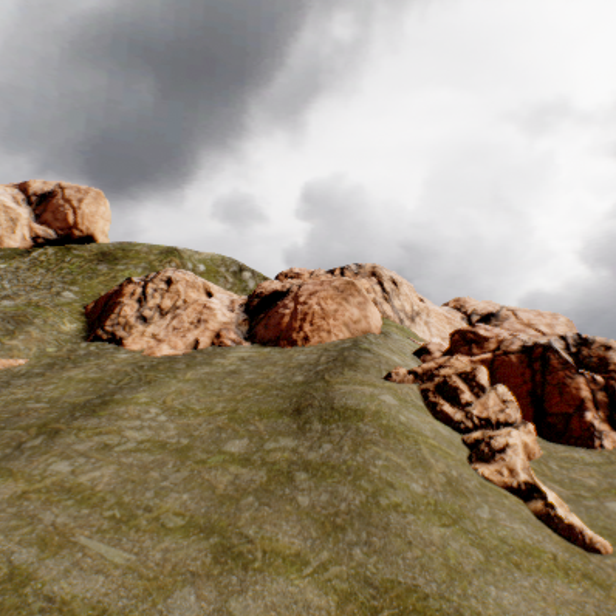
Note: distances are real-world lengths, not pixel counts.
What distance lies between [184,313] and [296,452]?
75.3ft

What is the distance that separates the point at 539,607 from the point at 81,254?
189 ft

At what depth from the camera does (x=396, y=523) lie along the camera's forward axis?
13.6m

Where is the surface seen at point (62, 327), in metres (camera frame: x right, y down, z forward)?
(-18.15, 1.29, 37.57)

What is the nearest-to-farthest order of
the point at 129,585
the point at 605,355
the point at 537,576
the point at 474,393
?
the point at 129,585 < the point at 537,576 < the point at 474,393 < the point at 605,355

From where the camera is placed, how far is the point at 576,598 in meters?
12.1

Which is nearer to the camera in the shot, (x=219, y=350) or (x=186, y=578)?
(x=186, y=578)

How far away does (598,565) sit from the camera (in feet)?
44.7

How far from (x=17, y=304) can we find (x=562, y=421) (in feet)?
135

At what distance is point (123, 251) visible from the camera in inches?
2436

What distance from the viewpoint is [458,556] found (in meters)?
12.8

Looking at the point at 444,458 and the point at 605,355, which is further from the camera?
the point at 605,355

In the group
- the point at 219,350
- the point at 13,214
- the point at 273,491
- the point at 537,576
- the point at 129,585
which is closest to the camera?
the point at 129,585

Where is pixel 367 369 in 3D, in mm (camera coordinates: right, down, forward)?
(2968, 2926, 24751)

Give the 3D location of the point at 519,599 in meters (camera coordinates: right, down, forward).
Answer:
(4.75, 6.47, 11.70)

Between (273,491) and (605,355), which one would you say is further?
(605,355)

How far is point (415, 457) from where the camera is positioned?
16448 mm

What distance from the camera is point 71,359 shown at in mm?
30982

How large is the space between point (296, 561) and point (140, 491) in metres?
5.20

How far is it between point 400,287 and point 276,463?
4601cm

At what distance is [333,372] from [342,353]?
3.46 metres

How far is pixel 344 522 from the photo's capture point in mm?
13506

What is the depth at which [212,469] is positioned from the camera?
15950 mm
